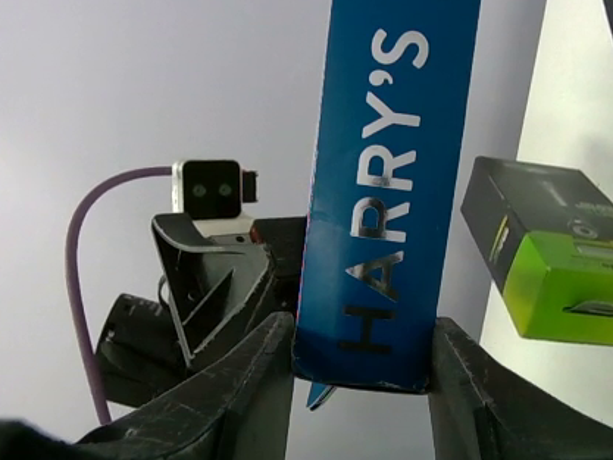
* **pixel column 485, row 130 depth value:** 26.7 in
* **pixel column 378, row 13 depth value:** 5.0 in
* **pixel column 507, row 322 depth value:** 23.8 in
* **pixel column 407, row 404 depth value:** 29.4 in
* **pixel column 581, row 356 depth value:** 17.8 in
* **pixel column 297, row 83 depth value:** 25.9 in
